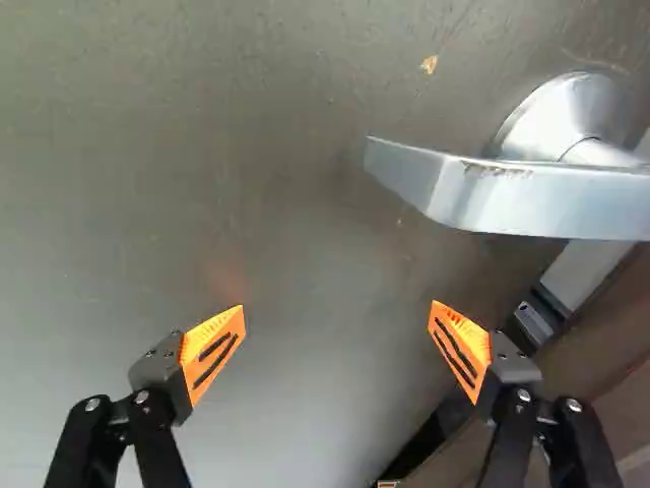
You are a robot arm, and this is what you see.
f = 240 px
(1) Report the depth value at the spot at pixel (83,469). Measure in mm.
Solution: It's about 75 mm away.
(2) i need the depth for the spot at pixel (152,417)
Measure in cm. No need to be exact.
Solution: 9 cm or so.
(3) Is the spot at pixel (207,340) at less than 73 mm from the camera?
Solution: nope
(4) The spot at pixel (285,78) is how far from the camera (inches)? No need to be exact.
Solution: 5 in, roughly.
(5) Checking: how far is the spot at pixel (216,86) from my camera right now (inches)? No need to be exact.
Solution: It's 4 in away.
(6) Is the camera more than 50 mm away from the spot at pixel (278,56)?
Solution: yep
